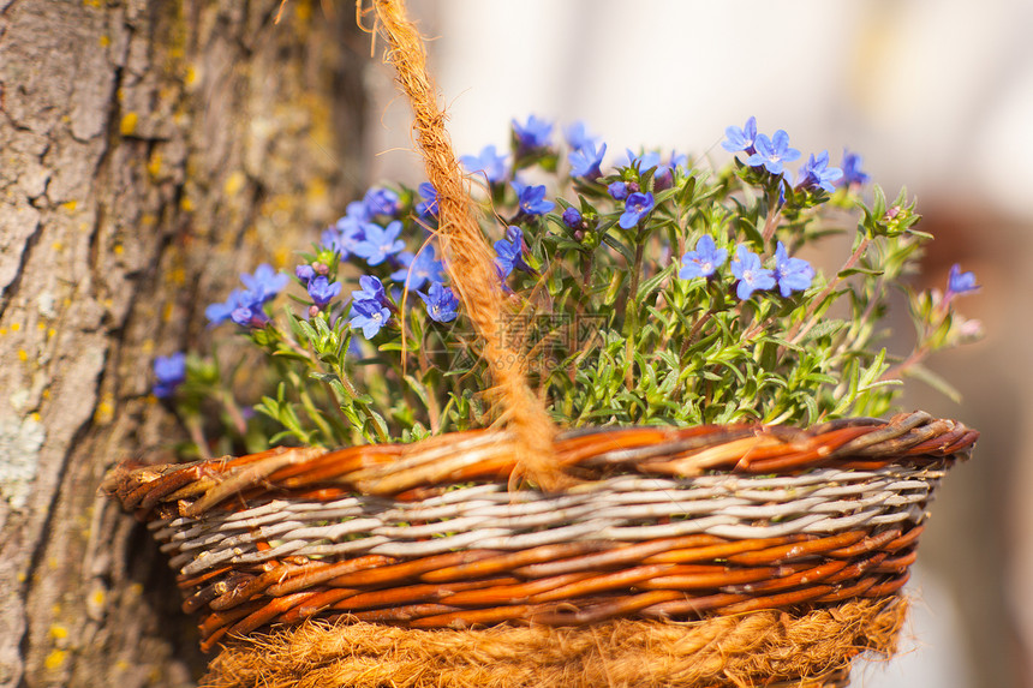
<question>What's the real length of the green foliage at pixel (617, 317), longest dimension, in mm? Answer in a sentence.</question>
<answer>I'd guess 265 mm.</answer>
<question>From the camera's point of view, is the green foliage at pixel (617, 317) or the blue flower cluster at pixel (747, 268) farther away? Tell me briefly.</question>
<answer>Looks like the green foliage.</answer>
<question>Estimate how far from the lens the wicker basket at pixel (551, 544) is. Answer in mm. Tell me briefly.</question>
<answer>Somewhere near 216 mm.</answer>
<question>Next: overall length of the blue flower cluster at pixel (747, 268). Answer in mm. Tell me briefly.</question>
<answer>42 mm end to end.</answer>
